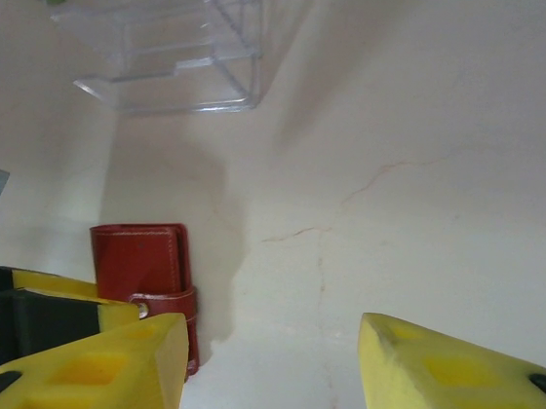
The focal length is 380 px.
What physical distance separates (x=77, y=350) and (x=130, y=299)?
0.638ft

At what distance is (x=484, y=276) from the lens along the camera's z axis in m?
0.183

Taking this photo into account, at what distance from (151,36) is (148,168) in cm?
8.7

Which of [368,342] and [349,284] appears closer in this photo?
[368,342]

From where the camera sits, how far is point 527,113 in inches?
6.65

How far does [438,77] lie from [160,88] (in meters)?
0.168

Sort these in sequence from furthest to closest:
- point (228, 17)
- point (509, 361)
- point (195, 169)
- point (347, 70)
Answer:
point (195, 169), point (228, 17), point (347, 70), point (509, 361)

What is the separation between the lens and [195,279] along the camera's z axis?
254 mm

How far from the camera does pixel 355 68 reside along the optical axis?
197mm

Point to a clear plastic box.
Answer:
(177,45)

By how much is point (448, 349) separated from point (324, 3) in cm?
18.4

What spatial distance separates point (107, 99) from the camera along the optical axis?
10.57 inches

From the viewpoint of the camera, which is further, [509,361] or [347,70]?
[347,70]

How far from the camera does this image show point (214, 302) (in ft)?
0.820

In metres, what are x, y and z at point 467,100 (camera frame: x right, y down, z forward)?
(0.091, -0.049, 0.178)

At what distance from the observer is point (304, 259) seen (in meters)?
0.220

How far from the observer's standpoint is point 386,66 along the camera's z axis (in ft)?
0.625

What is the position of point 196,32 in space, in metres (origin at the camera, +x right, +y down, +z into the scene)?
(-0.047, -0.106, 0.233)
